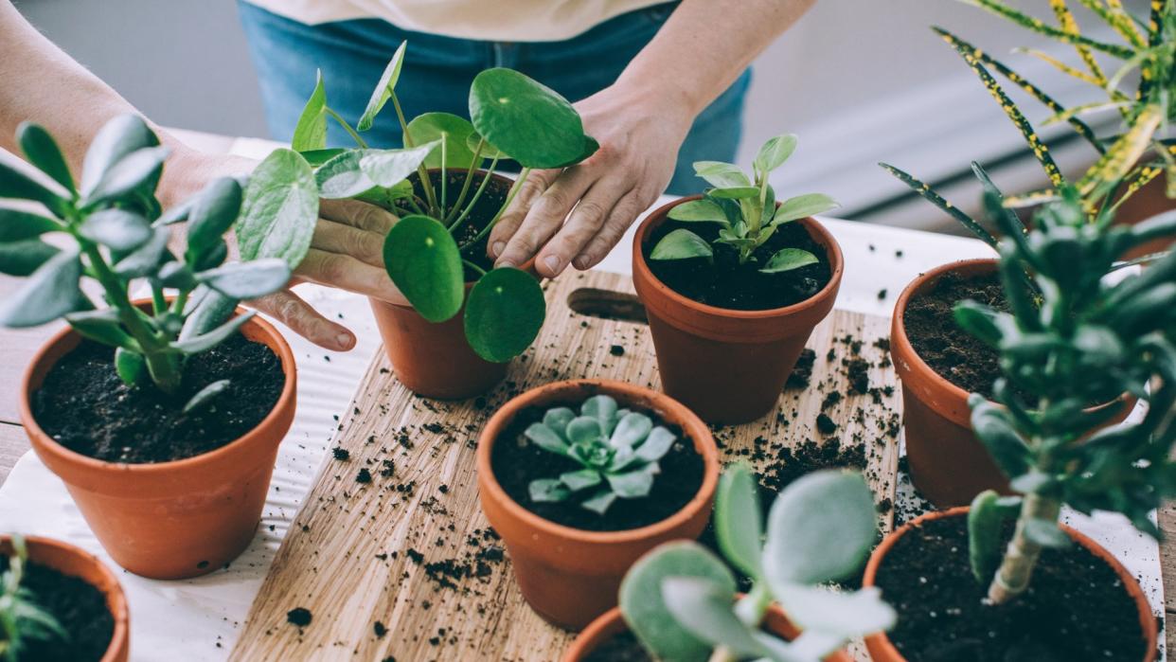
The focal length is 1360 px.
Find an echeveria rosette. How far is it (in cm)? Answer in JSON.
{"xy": [600, 453], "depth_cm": 65.4}
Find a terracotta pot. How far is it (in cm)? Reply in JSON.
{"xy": [170, 492], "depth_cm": 66.1}
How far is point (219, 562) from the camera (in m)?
0.727
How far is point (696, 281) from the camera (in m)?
0.809
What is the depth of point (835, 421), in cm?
82.7
